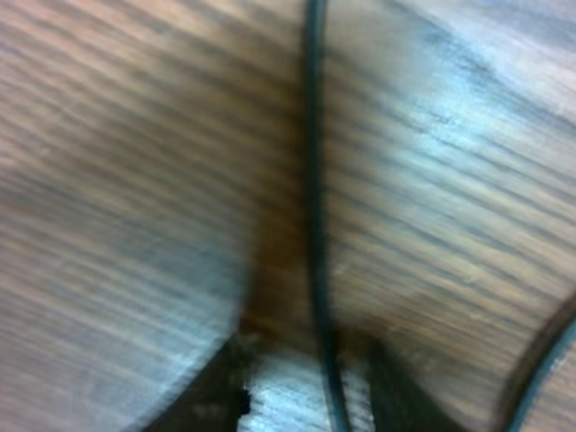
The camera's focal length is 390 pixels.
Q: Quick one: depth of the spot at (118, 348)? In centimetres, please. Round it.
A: approximately 10 centimetres
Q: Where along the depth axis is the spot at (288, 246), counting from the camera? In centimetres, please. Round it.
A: approximately 9 centimetres
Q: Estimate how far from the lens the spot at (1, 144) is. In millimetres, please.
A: approximately 93 millimetres
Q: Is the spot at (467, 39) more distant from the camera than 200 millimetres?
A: no
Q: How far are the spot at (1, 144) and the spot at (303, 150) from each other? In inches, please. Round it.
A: approximately 3 inches
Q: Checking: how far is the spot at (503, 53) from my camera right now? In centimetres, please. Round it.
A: approximately 8 centimetres
